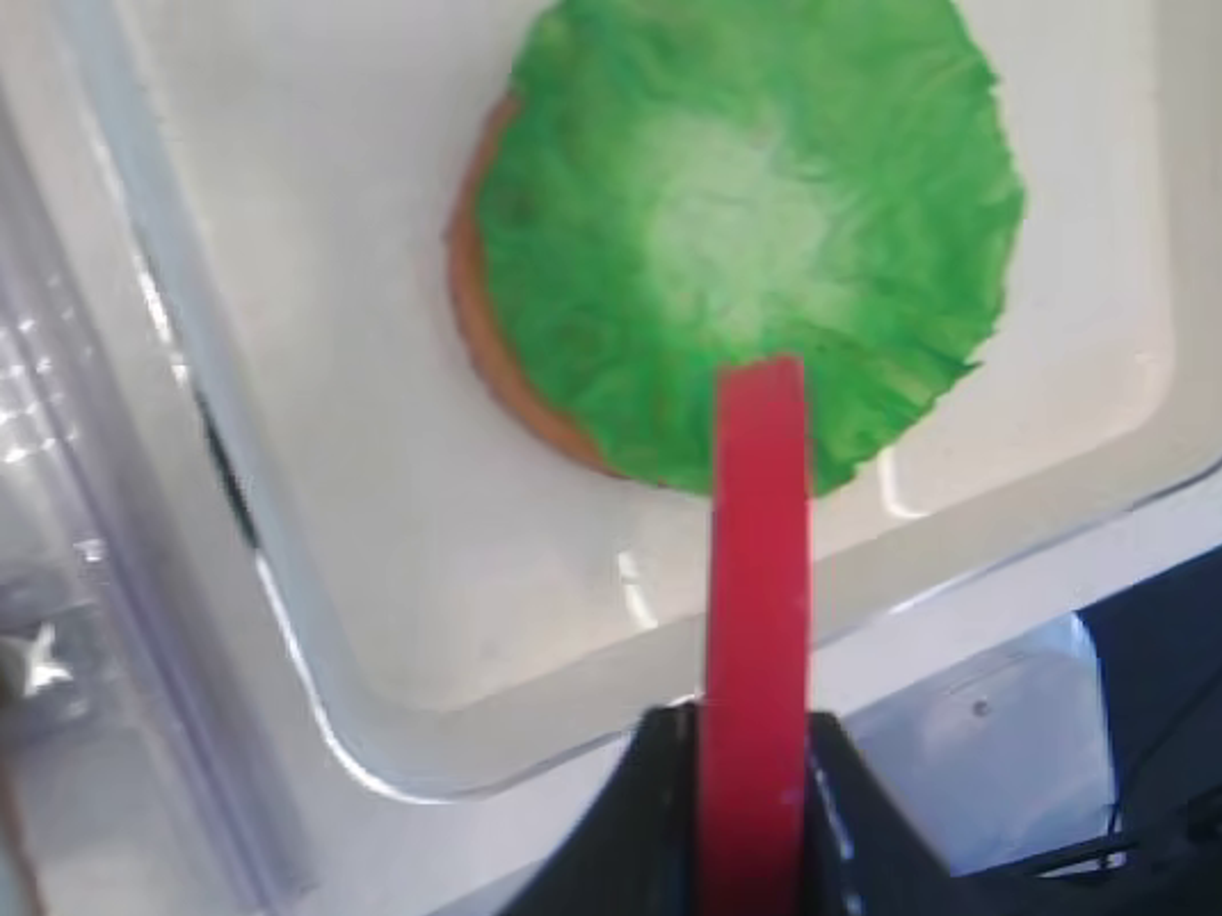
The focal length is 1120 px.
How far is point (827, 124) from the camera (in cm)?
23.2
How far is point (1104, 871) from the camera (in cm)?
50.1
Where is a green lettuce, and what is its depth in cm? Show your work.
Pixel: (741, 215)
Edge pixels: (448, 247), (1015, 247)
Apparent size = 1015 - 448 = 567 px
True size ≈ 12.3 cm
Distance from the camera = focal length * true size / apparent size = 1120 * 12.3 / 567 = 24.3 cm
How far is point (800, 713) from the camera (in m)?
0.086
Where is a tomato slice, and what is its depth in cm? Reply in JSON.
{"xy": [754, 524], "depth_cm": 8.9}
